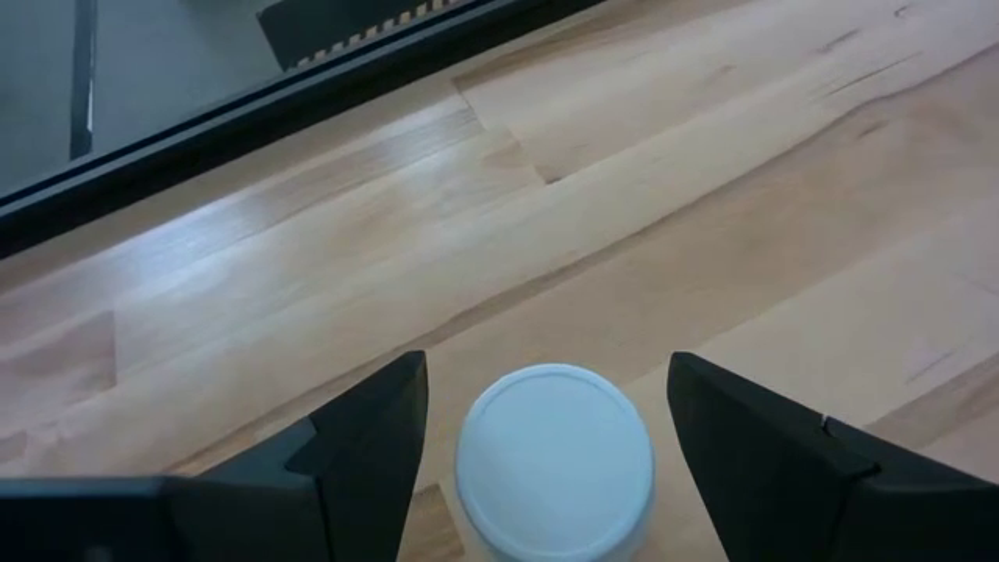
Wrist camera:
the sixth bottle less than 3.6 centimetres from the end effector fingertips
Return a boolean.
True
